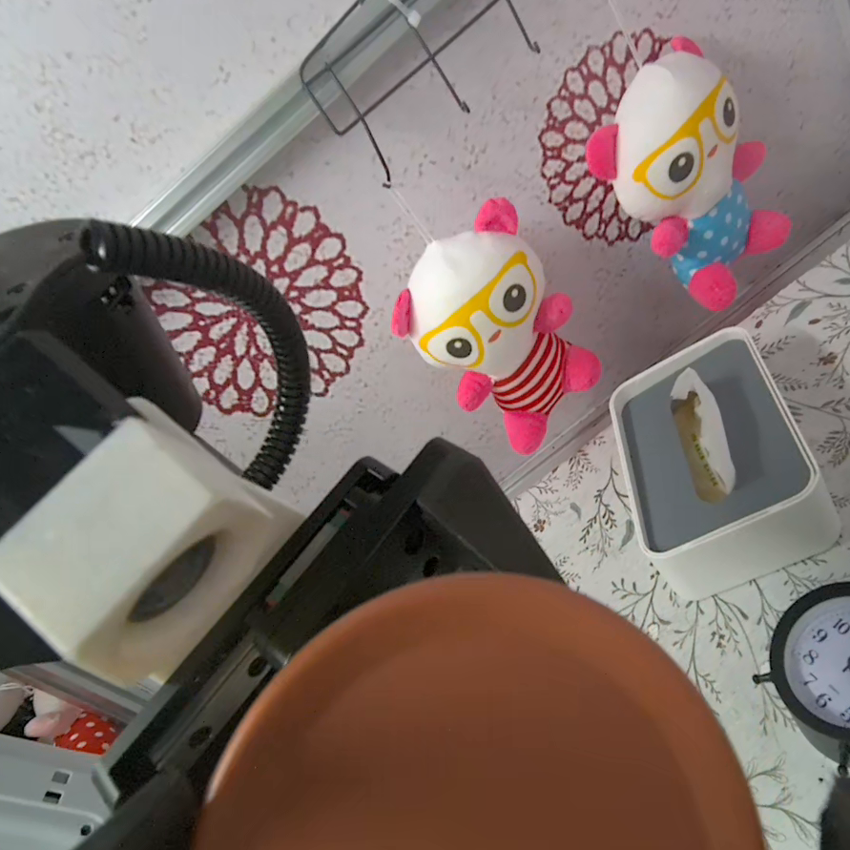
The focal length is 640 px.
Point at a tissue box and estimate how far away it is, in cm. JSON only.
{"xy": [712, 547], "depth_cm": 42.6}
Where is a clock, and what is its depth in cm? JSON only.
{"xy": [845, 638], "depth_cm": 36.5}
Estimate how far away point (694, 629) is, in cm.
45.3
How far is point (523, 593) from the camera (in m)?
0.09
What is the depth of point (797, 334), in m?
0.56
